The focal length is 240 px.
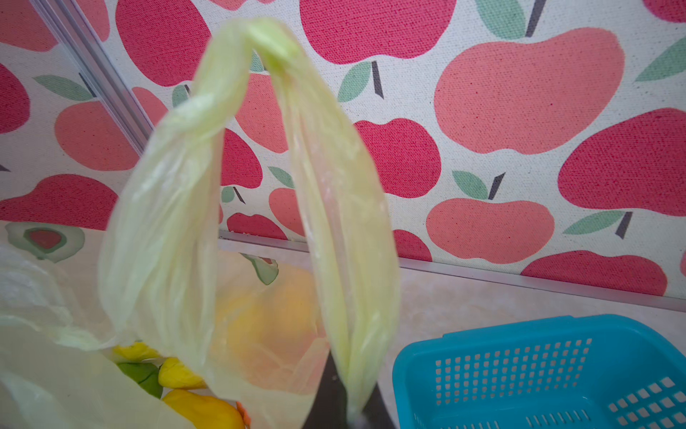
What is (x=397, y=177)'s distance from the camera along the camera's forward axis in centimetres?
41.6

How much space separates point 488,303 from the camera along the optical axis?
39.7 cm

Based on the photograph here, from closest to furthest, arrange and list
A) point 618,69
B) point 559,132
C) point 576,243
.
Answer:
1. point 618,69
2. point 559,132
3. point 576,243

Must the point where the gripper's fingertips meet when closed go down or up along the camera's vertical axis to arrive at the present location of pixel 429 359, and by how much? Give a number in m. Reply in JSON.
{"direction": "down", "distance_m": 0.100}

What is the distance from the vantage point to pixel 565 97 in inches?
11.19

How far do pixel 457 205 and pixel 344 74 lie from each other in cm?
26.8

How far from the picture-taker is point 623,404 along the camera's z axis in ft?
0.827

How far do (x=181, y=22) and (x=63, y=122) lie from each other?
0.883ft

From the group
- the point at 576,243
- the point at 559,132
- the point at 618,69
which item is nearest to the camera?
the point at 618,69

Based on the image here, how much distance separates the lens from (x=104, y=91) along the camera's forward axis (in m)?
0.435

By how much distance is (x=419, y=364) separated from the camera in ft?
0.843

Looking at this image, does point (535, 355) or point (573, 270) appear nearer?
point (535, 355)

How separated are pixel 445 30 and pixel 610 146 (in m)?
0.243

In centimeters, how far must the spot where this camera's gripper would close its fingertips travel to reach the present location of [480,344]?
23.0

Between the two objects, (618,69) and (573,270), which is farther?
(573,270)

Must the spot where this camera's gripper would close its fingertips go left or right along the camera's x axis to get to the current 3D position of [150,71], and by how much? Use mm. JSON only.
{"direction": "left", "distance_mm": 339}

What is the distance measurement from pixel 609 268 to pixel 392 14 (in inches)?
19.04

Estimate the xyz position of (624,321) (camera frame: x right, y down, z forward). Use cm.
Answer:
(28.4, 10.7, 24.2)

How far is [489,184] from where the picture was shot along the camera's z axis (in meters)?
0.374

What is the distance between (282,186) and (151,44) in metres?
0.296

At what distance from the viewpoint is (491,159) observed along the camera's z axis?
0.351 meters

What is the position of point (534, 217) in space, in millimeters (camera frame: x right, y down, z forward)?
(303, 15, 381)

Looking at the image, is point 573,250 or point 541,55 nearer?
point 541,55

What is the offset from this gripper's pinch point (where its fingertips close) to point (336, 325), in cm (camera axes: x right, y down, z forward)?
(-0.3, -1.0, -0.7)

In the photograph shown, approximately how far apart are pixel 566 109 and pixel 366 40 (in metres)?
0.257

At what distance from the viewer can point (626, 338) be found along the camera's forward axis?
0.242 metres

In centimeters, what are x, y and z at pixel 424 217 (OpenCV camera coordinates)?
(15.2, 1.7, 45.0)
